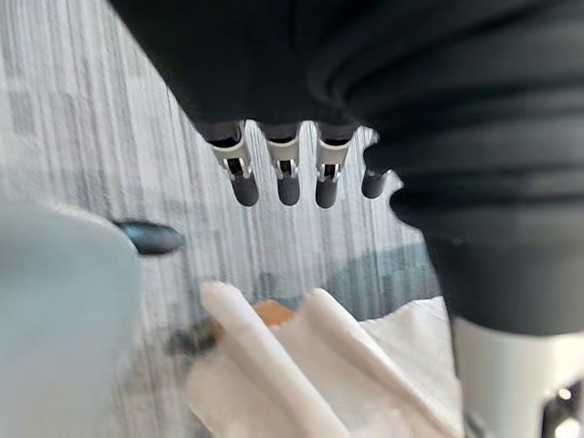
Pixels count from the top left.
Q1. Depth comparison between pixel 430,245 and pixel 200,245: which is farther? Answer in a sentence.
A1. Comparing pixel 430,245 with pixel 200,245, the object at greater depth is pixel 200,245.

Q2. Please compute the straight-line distance between pixel 247,197 and pixel 151,419. (in centimeters) Answer in a sentence.
A2. Taking depth into account, pixel 247,197 and pixel 151,419 are 68.7 cm apart.

Q3. So how far away from us is pixel 472,376 in this picture? (in centimeters) Answer in a sentence.
A3. The distance between the camera and pixel 472,376 comes out to 7.1 cm.

Q4. What depth would a depth sensor at the camera report for pixel 124,58? (in centimeters) Tell me briefly.
A4. The camera sees pixel 124,58 at a depth of 54.6 cm.

Q5. Which is farther out, pixel 247,197 or pixel 281,265? Answer in a sentence.
A5. Of the pair pixel 247,197 and pixel 281,265, the one farther out is pixel 281,265.

Q6. Where along the depth axis is pixel 151,419, counting from the camera? (in centimeters) Tell me briefly.
A6. Measured from the camera, pixel 151,419 is 61.0 cm away.

